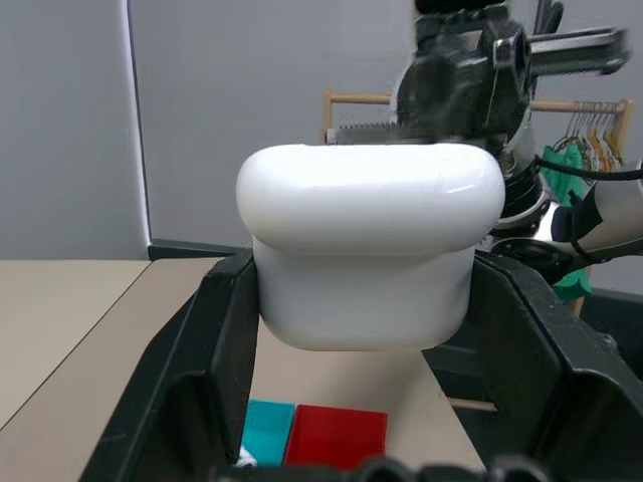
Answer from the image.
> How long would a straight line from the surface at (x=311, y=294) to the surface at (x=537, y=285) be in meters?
0.045
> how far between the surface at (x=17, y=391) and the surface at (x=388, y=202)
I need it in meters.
0.428
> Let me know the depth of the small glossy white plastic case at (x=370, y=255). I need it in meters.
0.082
